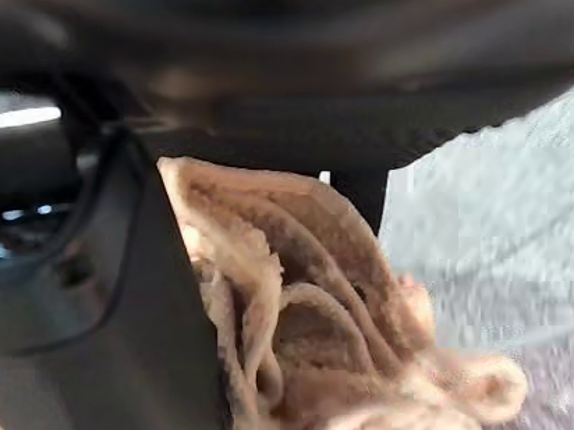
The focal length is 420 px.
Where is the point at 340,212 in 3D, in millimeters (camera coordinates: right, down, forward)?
(11, 0, 93)

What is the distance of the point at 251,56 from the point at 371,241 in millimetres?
55

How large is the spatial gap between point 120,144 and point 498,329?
49.4cm

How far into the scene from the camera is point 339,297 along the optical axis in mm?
92

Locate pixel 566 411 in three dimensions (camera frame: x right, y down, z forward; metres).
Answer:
(0.276, 0.195, 0.415)

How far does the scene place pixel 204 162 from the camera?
0.263 ft

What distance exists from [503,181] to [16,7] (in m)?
0.543

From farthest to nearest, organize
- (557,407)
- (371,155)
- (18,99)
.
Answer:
(557,407), (371,155), (18,99)

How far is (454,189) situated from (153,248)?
20.59 inches

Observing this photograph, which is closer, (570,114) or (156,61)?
(156,61)

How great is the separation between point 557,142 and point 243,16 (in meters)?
0.549

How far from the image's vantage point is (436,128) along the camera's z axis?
0.219ft

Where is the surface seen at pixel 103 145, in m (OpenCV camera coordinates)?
(-0.025, -0.009, 0.057)

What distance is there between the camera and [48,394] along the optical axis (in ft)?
0.192

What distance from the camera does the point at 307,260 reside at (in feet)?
0.295

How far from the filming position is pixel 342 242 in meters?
0.096

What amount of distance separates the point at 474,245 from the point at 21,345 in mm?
514

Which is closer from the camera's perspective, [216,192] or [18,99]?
[18,99]

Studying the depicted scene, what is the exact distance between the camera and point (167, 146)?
71mm

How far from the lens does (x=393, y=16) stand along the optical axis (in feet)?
0.169

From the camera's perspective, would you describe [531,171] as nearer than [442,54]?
No

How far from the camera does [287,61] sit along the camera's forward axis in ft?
0.178

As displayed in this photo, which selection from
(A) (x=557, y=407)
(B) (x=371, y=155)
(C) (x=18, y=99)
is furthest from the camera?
(A) (x=557, y=407)
